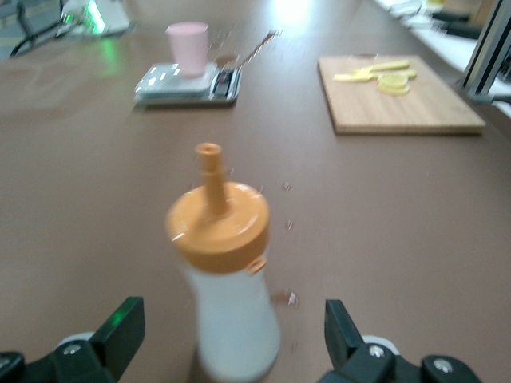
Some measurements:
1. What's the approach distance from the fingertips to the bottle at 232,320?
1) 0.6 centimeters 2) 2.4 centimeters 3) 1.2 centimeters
2
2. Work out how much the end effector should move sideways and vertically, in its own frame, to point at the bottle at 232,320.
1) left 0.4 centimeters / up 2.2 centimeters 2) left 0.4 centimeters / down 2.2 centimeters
2
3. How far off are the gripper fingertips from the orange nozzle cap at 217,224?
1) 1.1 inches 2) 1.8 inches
2
